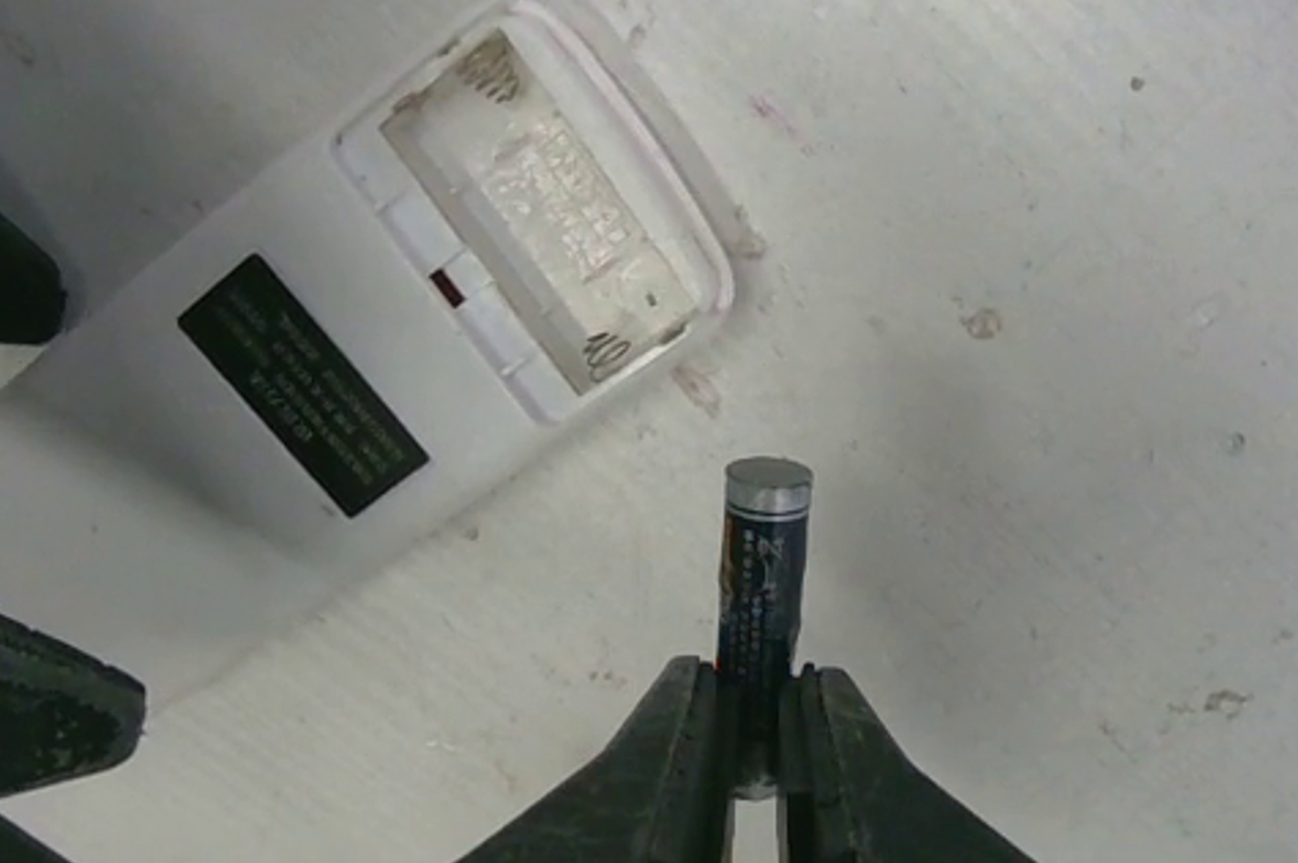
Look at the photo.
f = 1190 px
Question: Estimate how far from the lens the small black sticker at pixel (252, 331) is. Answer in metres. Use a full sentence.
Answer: The distance between the lens and the small black sticker at pixel (252, 331) is 0.167 m.

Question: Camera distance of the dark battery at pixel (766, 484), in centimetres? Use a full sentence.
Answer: The camera sees the dark battery at pixel (766, 484) at a depth of 13.2 cm.

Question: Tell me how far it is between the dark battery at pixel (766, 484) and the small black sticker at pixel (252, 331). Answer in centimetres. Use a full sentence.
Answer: The Euclidean distance from the dark battery at pixel (766, 484) to the small black sticker at pixel (252, 331) measures 8.5 cm.

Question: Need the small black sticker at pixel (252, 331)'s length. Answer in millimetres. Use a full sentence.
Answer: At its longest, the small black sticker at pixel (252, 331) measures roughly 36 mm.

